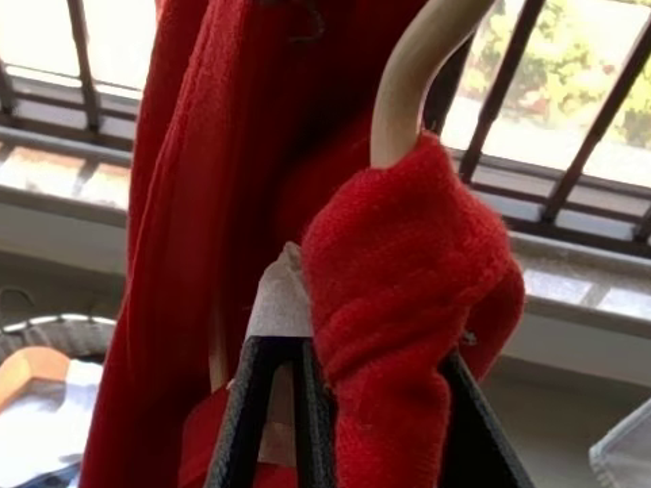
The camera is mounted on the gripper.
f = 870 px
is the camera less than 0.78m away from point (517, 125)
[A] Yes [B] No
B
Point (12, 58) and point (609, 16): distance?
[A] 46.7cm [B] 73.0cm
B
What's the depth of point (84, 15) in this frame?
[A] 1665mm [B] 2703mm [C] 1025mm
C
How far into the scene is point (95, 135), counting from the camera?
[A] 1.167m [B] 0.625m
A
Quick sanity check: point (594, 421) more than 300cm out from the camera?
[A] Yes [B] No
B
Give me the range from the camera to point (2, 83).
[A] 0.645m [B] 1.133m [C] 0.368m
B
